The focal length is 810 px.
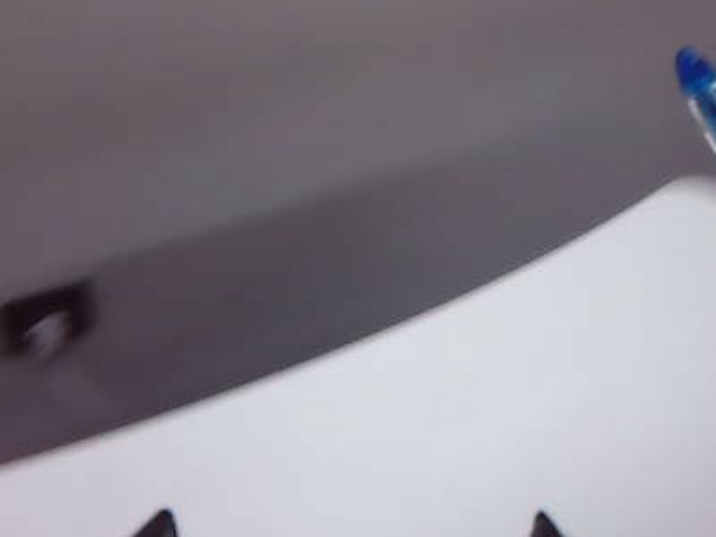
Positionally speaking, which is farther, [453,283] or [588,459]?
[453,283]

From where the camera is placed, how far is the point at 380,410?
1.676ft

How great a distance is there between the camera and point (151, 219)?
856mm

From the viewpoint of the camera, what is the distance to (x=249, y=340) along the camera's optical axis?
1082mm

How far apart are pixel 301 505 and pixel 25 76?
42.1 cm

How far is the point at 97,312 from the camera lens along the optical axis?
0.924 metres

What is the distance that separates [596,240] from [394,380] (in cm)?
20.9

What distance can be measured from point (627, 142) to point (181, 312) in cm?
66.6

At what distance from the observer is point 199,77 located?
746 mm

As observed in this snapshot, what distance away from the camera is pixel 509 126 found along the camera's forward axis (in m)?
1.001

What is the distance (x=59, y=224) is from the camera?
2.654 feet

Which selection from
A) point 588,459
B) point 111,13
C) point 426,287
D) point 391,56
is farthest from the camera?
point 426,287

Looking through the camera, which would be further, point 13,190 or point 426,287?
point 426,287

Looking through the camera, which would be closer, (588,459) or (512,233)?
(588,459)

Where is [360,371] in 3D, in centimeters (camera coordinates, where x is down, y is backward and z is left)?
(6.6, -52.5, -0.2)

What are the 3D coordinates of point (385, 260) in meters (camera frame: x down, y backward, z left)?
(-0.011, -1.086, -0.037)

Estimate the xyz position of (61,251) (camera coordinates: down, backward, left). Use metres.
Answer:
(-0.018, -0.837, 0.291)

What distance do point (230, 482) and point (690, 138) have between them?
1004mm

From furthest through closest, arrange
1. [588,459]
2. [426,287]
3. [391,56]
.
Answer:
[426,287]
[391,56]
[588,459]

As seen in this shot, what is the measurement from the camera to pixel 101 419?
107.3cm

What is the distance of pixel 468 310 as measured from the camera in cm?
56.5

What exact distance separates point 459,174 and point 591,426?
55.5 cm

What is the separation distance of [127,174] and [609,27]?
58.3cm
